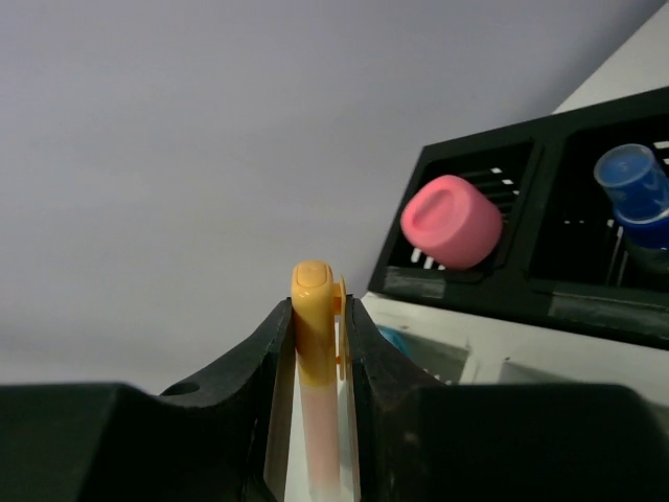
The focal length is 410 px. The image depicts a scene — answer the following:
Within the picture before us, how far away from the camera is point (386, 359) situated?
8.9cm

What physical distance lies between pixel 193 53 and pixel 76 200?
175 mm

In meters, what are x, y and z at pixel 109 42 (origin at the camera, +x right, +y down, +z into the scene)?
(-0.169, -0.157, 0.303)

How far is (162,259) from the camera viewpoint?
42.7cm

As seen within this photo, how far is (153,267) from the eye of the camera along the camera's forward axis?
0.431m

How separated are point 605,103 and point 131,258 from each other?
0.413 meters

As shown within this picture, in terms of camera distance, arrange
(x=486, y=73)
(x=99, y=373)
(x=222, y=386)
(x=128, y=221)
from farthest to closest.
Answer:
(x=99, y=373), (x=128, y=221), (x=486, y=73), (x=222, y=386)

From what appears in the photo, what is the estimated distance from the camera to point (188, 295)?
46.3cm

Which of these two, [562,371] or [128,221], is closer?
[562,371]

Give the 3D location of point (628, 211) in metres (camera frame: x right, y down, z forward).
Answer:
(0.102, -0.015, 0.143)

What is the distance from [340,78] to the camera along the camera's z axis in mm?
346

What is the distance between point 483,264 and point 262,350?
13.9 centimetres

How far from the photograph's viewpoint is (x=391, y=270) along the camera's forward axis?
0.788ft

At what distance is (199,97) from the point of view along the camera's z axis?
1.106ft

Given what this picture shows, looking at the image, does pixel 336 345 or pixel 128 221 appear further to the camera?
pixel 128 221

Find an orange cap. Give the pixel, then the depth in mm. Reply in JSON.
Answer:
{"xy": [316, 355], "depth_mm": 138}

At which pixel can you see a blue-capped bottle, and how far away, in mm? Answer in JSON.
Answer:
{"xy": [631, 178], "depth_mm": 133}

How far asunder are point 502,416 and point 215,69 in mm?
352

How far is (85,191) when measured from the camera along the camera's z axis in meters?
0.370
